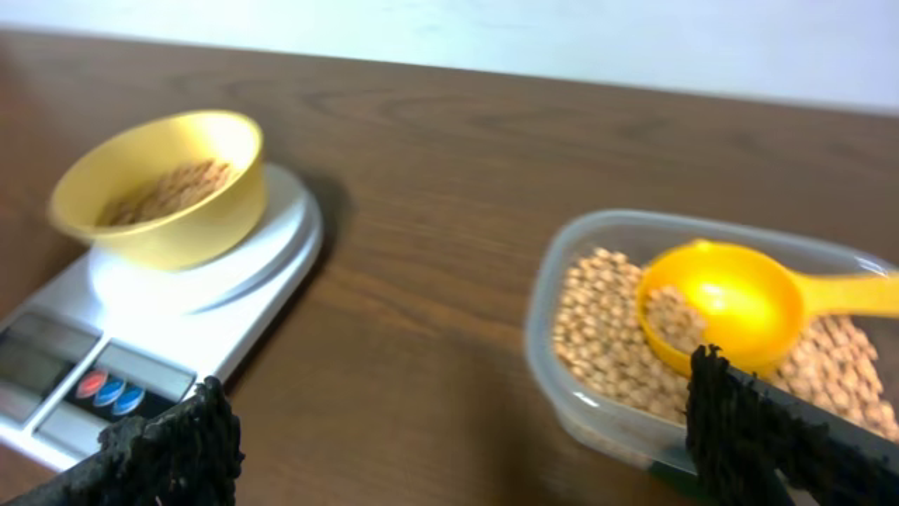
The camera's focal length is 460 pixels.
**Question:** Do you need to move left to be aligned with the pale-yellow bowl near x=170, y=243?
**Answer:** yep

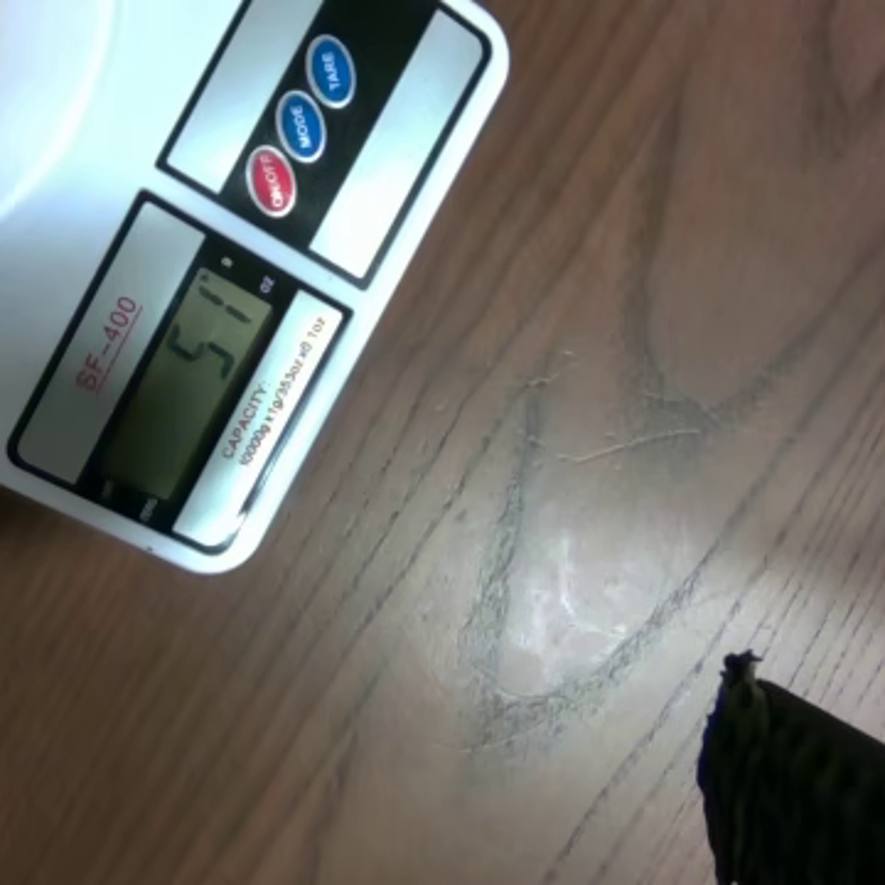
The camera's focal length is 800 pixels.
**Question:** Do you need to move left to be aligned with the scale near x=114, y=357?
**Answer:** yep

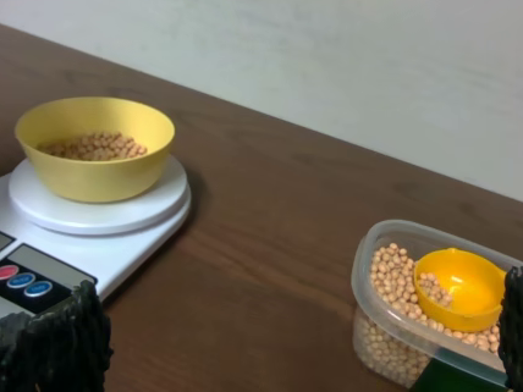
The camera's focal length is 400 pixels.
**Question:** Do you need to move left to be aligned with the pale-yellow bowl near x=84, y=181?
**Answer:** yep

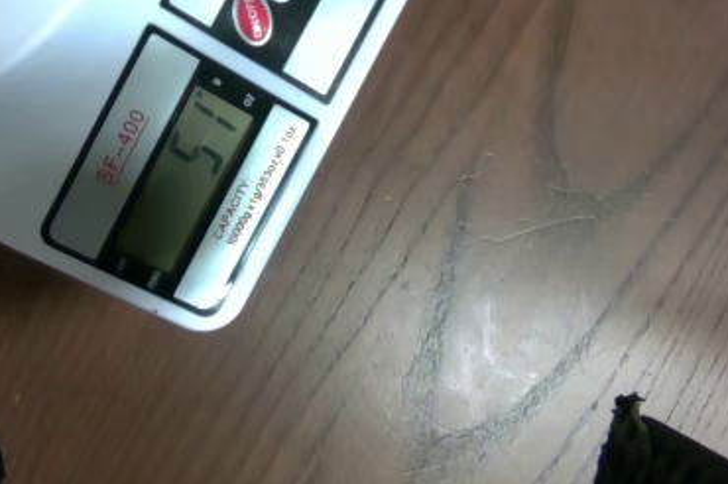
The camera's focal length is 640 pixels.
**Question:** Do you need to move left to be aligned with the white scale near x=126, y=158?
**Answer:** yep

